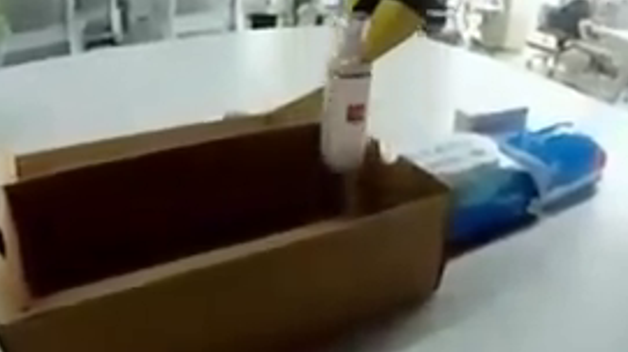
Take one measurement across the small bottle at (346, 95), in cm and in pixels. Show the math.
Real span ≈ 11.6 cm
Endpoints: (340, 172), (353, 17)
Apparent span = √((353 - 340)² + (172 - 17)²) = 156 px
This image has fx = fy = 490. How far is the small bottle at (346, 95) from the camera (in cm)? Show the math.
Depth = focal length × real span / apparent span = 490 × 11.6 / 156 = 36.4 cm
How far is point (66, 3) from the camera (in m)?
2.074
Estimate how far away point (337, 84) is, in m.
0.339
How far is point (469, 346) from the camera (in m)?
0.320
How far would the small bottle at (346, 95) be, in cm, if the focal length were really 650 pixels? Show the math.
Depth = focal length × real span / apparent span = 650 × 11.6 / 156 = 48.3 cm
